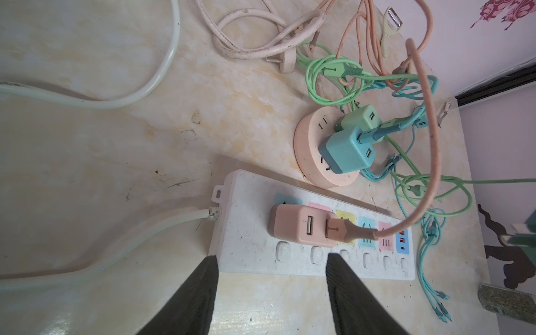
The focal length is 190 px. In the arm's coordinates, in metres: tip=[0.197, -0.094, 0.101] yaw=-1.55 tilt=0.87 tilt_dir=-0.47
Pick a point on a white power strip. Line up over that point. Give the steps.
White power strip: pixel (248, 251)
Where the gripper would land: (228, 248)
Error right in the image ≈ 0.018 m
Error up in the image ≈ -0.004 m
Image right, in the arm's axes = (cos(yaw), sin(yaw)) = (cos(-1.55), sin(-1.55)) = (0.021, -1.000)
Image up, in the arm's axes = (-sin(yaw), cos(yaw)) = (1.000, 0.021)
Move = error right × image right + error up × image up = 0.018 × (0.021, -1.000) + (-0.004) × (1.000, 0.021) = (-0.004, -0.018) m
Target = tip + move = (0.197, -0.094) + (-0.004, -0.018) = (0.193, -0.112) m
Length of the move = √((-0.004)² + (-0.018)²) = 0.018 m
Already lined up (within 0.02 m)? 0.018 < 0.02, so yes
